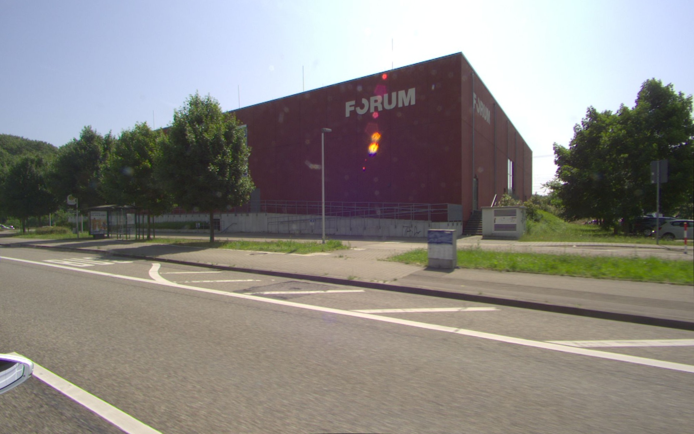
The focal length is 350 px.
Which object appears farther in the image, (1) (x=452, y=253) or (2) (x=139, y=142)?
(2) (x=139, y=142)

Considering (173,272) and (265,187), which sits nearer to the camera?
(173,272)

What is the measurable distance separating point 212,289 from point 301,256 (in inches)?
223

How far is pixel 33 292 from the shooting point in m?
7.88

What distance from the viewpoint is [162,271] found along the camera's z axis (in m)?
11.8

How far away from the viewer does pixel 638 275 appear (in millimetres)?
8194

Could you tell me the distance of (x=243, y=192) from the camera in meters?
20.8

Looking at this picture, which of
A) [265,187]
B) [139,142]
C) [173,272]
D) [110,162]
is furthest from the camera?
[265,187]

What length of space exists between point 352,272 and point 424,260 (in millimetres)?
2646

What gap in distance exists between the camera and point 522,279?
28.7ft

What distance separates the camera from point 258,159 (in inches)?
1385

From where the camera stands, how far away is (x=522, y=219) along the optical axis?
20465 mm

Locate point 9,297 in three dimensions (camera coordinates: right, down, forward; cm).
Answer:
(-703, 148, 738)

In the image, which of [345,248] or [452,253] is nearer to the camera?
[452,253]

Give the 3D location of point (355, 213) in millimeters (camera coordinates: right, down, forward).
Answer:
(622, -734, 27024)

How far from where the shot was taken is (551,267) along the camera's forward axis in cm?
945

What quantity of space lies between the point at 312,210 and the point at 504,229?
16593mm

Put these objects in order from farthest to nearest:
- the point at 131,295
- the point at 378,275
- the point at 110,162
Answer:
the point at 110,162 → the point at 378,275 → the point at 131,295

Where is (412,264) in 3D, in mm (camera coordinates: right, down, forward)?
(2092, 1258, 11343)

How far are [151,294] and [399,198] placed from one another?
832 inches

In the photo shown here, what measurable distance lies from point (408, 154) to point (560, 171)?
1120cm

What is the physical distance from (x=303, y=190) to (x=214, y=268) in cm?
2000

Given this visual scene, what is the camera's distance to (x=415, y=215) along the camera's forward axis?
26310mm
